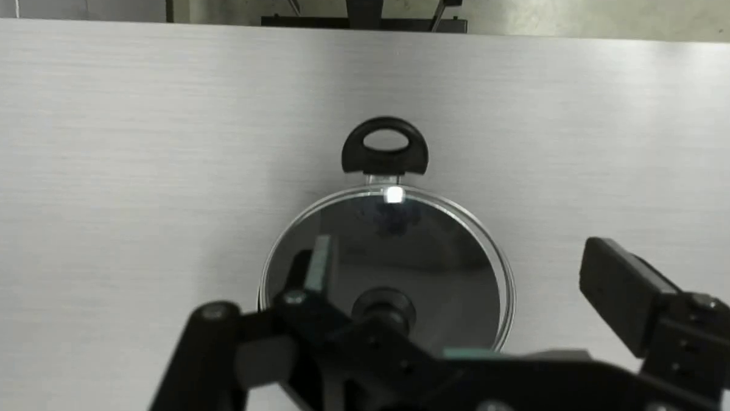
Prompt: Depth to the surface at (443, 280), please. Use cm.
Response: 44.3 cm.

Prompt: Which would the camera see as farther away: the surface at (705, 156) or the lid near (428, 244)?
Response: The surface at (705, 156).

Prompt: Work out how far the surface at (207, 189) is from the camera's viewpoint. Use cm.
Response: 54.0 cm.

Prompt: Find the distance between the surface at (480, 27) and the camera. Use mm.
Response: 1196 mm.

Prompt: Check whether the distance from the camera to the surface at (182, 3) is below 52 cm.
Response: No.

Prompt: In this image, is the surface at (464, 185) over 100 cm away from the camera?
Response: No.

